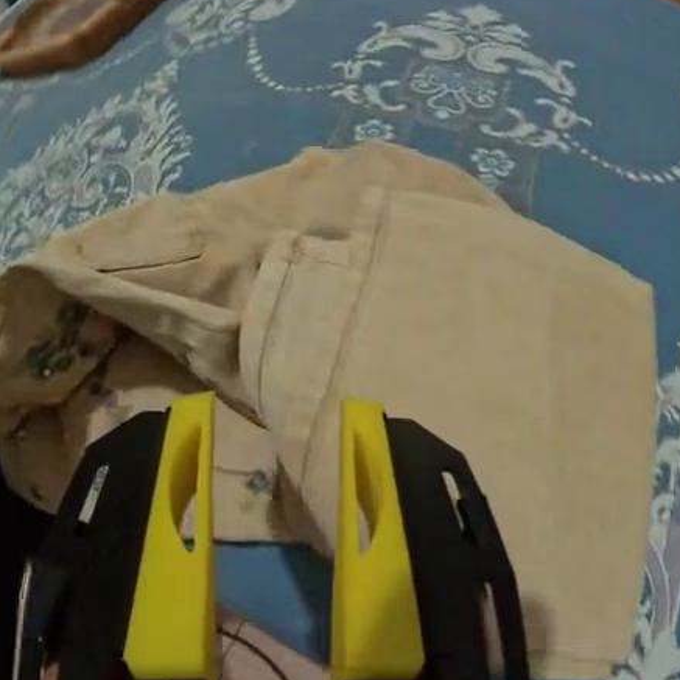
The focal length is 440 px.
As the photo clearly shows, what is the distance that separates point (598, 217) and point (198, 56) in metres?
0.558

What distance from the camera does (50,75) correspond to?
2.161 feet

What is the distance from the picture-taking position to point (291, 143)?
0.436m

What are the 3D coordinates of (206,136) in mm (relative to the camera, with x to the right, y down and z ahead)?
(-145, -238, 466)

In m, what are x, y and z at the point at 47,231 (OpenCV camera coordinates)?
(-0.344, -0.145, 0.450)

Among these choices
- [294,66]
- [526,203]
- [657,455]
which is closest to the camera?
[657,455]

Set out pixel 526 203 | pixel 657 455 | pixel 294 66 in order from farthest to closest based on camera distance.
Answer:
pixel 294 66
pixel 526 203
pixel 657 455

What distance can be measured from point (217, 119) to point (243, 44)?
0.178 metres

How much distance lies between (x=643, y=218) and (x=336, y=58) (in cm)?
38.6

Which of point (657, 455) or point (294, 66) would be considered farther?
point (294, 66)

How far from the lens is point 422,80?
457mm

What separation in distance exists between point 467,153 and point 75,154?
19.28 inches

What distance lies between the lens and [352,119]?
44.0cm

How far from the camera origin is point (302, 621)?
237mm

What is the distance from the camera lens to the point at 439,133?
0.414 meters

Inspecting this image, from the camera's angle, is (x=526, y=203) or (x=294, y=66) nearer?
(x=526, y=203)

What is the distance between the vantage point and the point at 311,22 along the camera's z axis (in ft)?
1.800

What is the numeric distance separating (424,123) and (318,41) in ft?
0.757

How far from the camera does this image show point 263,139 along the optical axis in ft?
1.465

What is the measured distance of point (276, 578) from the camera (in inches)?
9.86

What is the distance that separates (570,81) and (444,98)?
0.525ft

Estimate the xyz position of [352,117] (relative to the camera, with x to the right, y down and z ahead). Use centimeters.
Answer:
(1.8, -23.5, 44.1)
